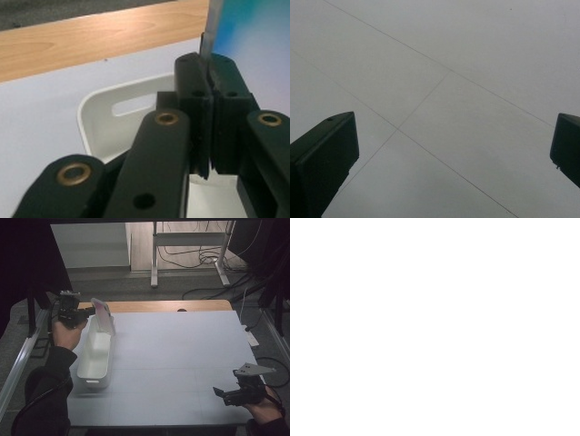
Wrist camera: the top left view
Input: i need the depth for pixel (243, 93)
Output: 0.085 meters
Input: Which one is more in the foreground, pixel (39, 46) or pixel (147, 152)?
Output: pixel (147, 152)
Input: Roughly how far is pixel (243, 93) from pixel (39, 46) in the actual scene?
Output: 0.352 meters
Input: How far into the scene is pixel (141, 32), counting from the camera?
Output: 0.406 meters
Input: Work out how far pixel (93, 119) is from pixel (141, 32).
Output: 0.210 meters
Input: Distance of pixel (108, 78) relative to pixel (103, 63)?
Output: 0.023 meters
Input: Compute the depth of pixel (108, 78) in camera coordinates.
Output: 0.339 meters
